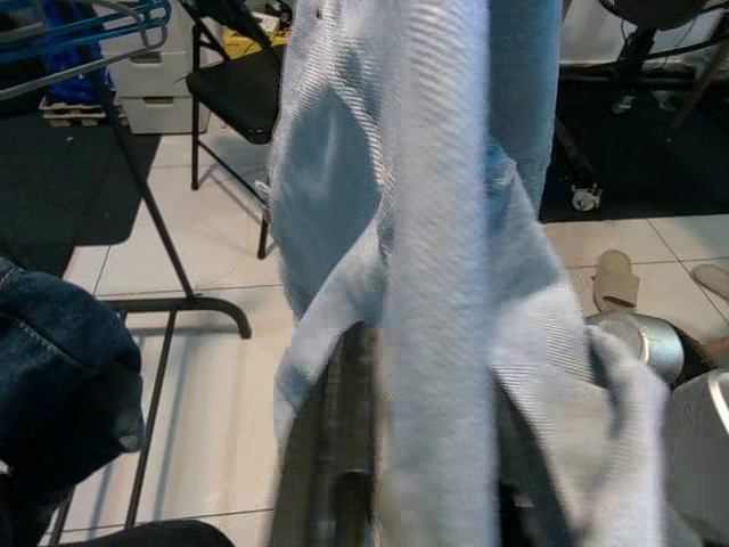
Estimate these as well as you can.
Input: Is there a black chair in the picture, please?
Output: Yes, there is.
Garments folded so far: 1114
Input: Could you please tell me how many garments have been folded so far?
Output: So far, 1114 garments have been folded.
Input: How big is the depth gap between the spot at pixel (111, 116) and the spot at pixel (480, 31) in centimetres? Number only.
Output: 58.9
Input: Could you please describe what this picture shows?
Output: A piece of light blue fabric is held up close to the camera in a room with a pale tiled floor, a black folding chair, a rack and some dark mats.
